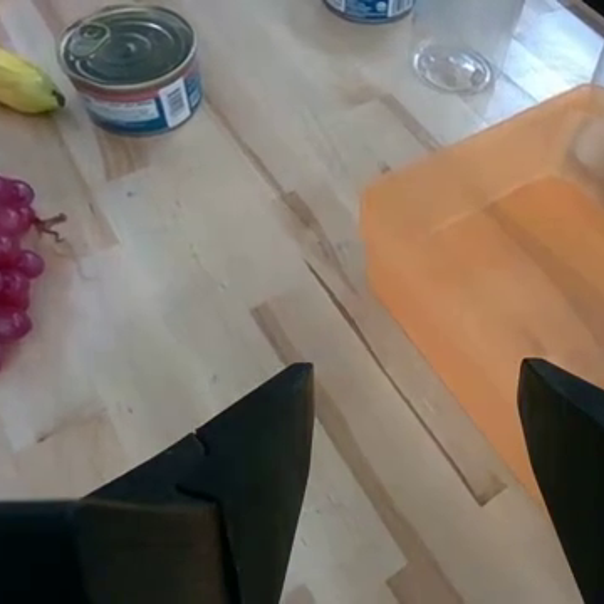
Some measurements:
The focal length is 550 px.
From this vantage point, how far off is the tin can at 128,49? Answer in inches. A rough figure will do.

14 in

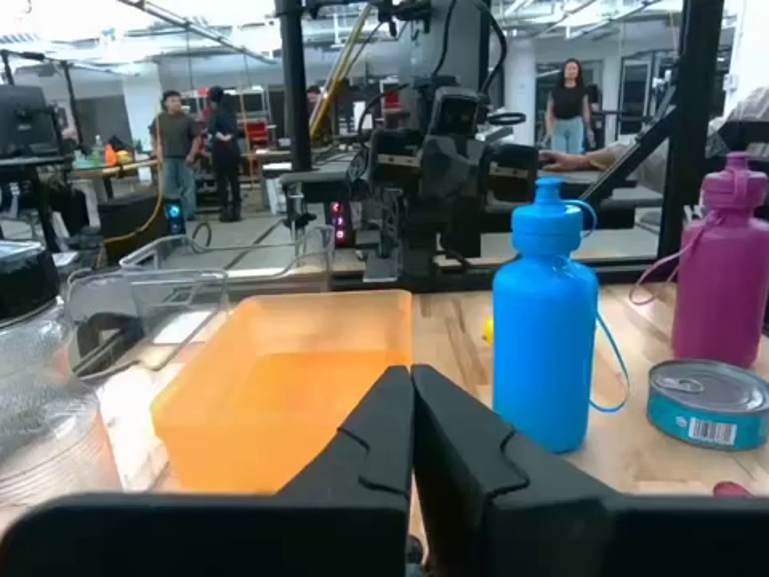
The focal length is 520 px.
From this vantage point, how far off is the can? Answer in inches. A rough figure will do.

15 in

